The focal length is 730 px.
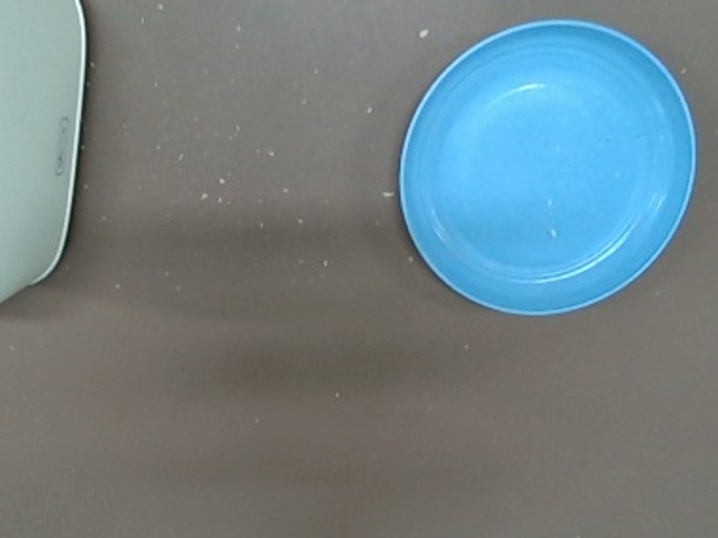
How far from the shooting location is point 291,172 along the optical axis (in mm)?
527

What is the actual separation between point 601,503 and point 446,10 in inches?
15.96

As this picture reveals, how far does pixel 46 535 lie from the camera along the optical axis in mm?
604

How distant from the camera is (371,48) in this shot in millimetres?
506

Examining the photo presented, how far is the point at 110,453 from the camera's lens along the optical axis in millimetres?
584

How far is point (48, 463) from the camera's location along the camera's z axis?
58.5 cm

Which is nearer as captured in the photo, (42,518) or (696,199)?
(696,199)

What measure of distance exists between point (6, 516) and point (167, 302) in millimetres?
247

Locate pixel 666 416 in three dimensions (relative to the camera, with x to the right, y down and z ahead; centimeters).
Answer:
(24.1, 11.7, 58.4)

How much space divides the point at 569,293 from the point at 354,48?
0.759ft

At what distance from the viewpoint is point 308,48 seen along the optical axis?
50.5 cm

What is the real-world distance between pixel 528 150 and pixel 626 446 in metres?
0.254

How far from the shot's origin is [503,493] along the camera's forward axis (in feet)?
1.968

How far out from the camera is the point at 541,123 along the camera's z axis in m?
0.516

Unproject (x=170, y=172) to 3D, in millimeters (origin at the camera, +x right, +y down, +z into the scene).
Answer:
(-136, -69, 524)

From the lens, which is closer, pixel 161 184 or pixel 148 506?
pixel 161 184

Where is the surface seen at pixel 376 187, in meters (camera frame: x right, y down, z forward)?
(0.012, -0.058, 0.531)

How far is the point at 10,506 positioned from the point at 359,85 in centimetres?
45.1

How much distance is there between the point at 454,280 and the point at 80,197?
0.278 meters

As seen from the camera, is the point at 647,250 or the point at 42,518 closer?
the point at 647,250

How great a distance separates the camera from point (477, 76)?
1.650 feet
